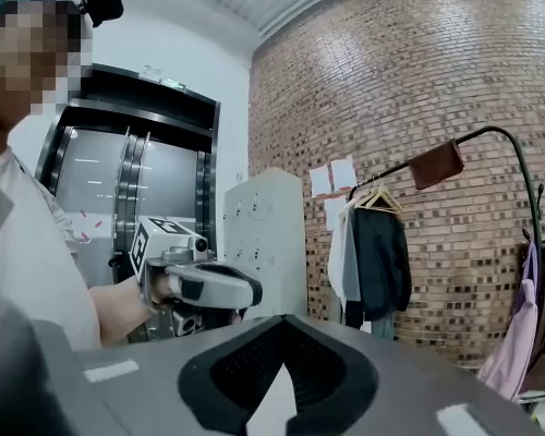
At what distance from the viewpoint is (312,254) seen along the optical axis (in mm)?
1614

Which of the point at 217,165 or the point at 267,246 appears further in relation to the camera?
the point at 217,165

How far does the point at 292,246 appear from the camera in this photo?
4.990ft

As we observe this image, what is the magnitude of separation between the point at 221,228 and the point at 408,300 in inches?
81.36

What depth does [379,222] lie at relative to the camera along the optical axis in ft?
2.790

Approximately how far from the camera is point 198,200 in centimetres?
212.8

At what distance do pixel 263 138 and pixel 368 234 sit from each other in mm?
2101

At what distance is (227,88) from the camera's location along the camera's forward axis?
8.010 feet

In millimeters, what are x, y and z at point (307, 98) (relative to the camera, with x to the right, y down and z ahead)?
(406, -1483, 1788)

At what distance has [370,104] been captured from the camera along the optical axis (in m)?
1.246

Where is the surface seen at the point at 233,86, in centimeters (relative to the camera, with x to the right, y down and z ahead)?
(-72.1, -235.1, 254.8)

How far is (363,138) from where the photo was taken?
4.262 ft

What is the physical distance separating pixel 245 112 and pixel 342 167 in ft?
7.094

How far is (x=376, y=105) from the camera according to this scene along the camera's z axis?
120.0cm

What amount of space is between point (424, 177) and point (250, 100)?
313.2 centimetres

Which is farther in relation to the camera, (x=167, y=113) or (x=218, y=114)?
(x=218, y=114)

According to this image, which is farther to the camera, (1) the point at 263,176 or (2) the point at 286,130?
(2) the point at 286,130

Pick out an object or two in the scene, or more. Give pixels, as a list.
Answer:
- rail (474,135)
- cloth (437,164)
